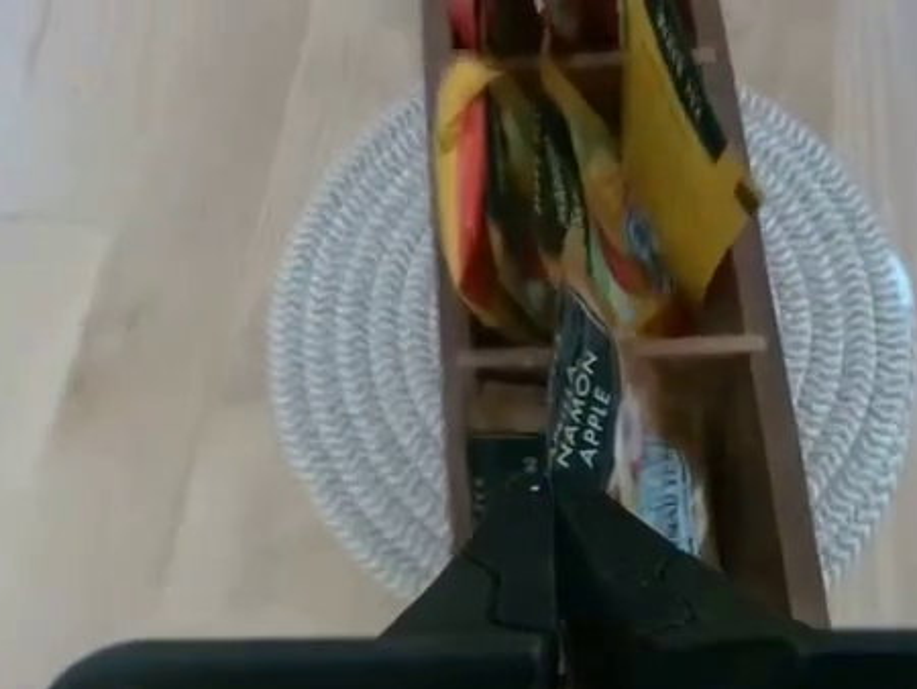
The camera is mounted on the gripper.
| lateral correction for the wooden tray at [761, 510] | right |
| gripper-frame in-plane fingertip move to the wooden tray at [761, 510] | 52 millimetres right, 22 millimetres down |
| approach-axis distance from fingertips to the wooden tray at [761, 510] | 29 millimetres |
